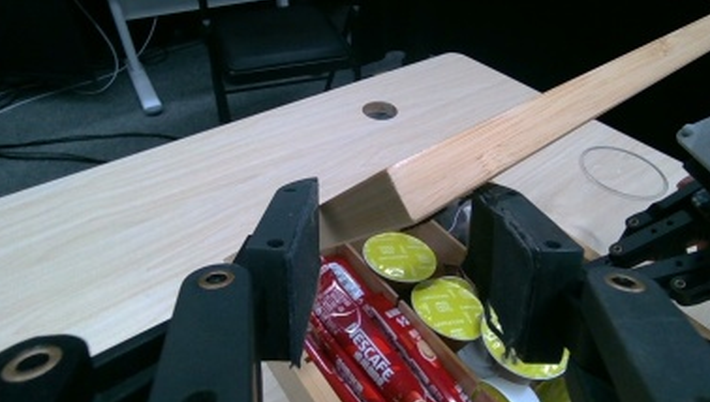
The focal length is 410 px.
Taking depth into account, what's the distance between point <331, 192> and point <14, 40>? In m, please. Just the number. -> 1.683
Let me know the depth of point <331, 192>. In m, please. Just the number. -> 0.447
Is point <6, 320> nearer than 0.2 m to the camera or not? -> no
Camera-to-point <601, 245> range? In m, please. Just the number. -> 0.386
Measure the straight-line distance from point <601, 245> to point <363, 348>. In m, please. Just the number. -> 0.280
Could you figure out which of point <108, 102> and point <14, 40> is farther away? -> point <108, 102>
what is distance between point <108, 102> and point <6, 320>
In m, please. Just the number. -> 1.724
